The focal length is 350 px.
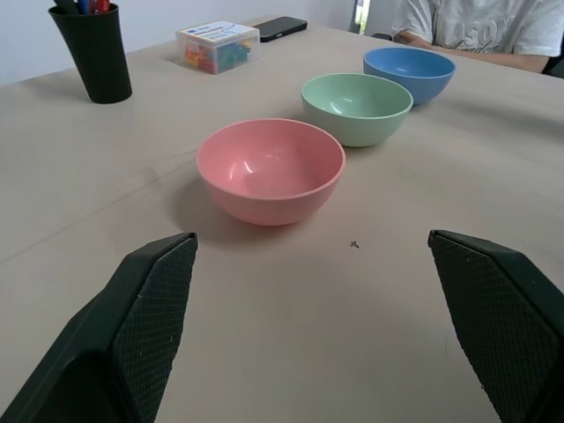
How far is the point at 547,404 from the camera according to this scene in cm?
6.1

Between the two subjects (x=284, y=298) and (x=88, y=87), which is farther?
(x=88, y=87)

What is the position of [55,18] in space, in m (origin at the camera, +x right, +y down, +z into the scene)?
(-0.290, -0.251, 0.438)

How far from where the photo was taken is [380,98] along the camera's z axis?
0.453 meters

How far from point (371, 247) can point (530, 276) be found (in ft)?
0.760

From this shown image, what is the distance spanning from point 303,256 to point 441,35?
101.5 centimetres

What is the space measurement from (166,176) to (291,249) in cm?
17.2

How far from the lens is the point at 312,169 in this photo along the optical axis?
35.1 cm

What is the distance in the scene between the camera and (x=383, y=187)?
36.1 cm

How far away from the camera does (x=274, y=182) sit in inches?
14.15

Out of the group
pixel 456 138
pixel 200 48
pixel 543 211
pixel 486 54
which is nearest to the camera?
pixel 543 211

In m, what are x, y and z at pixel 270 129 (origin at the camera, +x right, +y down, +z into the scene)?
(-0.012, -0.089, 0.368)

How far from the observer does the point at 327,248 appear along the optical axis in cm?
29.6

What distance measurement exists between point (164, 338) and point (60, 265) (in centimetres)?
26.2

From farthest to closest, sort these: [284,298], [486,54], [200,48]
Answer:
[486,54], [200,48], [284,298]

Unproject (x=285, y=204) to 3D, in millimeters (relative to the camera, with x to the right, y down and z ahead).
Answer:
(2, -7, 273)

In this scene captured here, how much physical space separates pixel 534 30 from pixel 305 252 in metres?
1.048

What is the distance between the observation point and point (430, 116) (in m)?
0.489

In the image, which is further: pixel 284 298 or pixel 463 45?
pixel 463 45

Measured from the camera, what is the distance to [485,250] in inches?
3.02

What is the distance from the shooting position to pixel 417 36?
98.7cm

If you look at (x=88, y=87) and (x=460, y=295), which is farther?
(x=88, y=87)

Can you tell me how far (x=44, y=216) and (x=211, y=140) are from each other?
0.177 m
